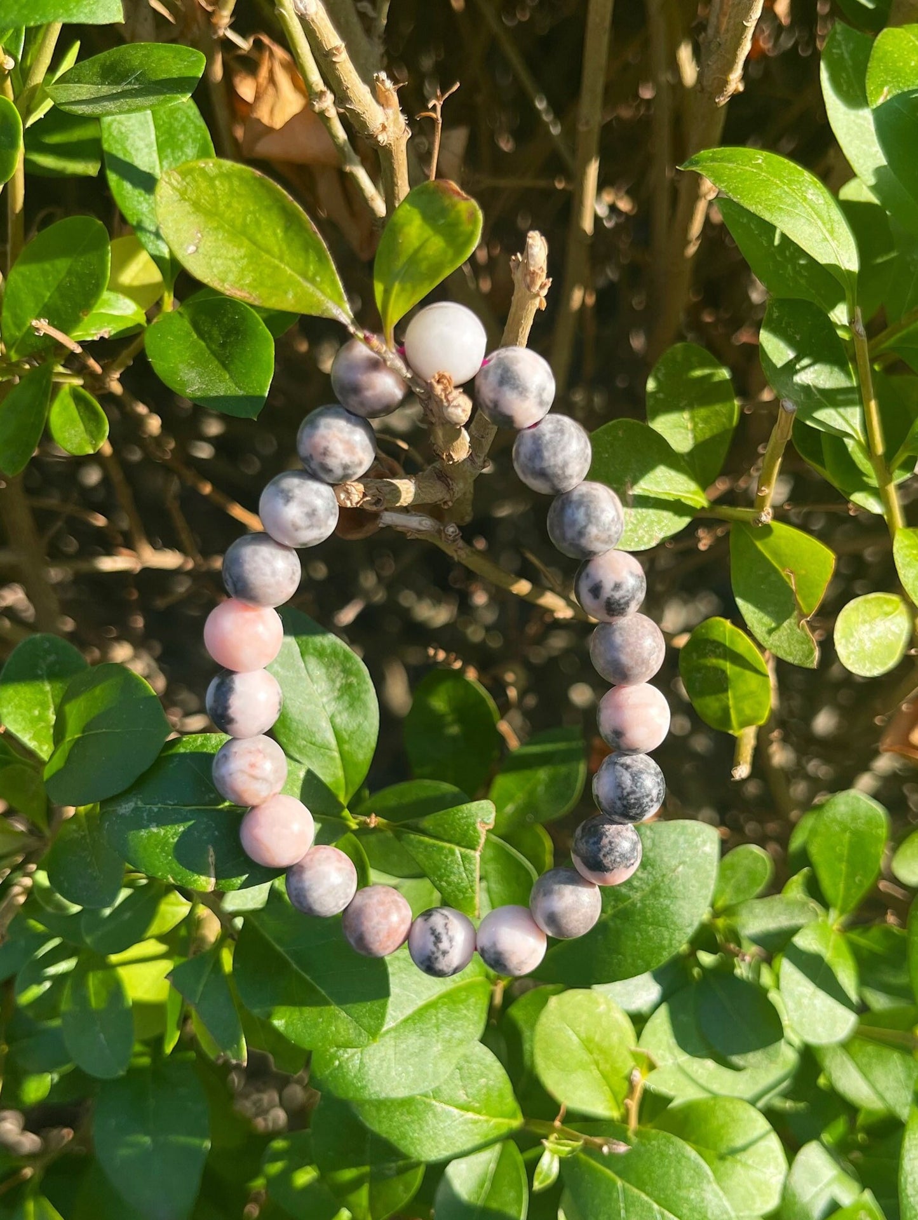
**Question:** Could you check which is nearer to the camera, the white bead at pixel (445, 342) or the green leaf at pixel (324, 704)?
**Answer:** The white bead.

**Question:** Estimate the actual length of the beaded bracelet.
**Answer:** 0.071 meters.

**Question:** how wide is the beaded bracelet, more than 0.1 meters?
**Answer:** No.

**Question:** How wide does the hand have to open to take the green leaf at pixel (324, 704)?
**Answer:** 0.012 meters.

